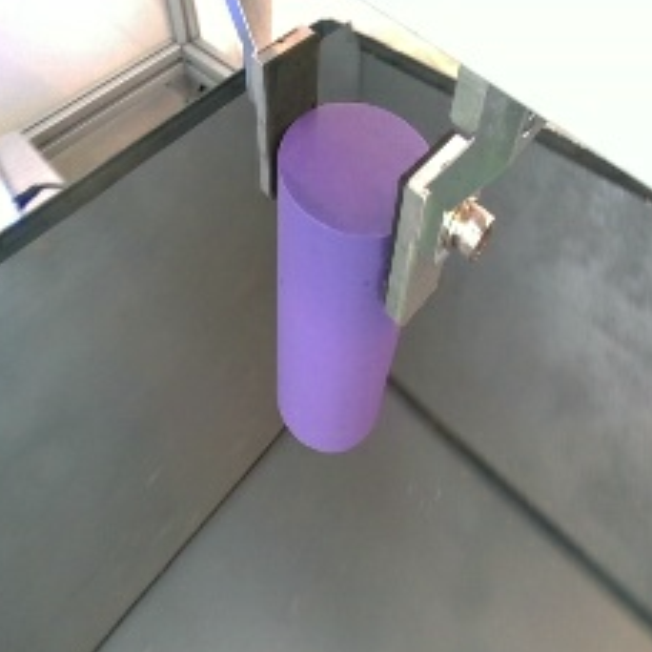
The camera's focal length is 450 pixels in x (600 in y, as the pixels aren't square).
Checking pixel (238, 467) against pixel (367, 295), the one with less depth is pixel (367, 295).
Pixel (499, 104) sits 9.7 cm from the camera.
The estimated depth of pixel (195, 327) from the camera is 36.7 cm.
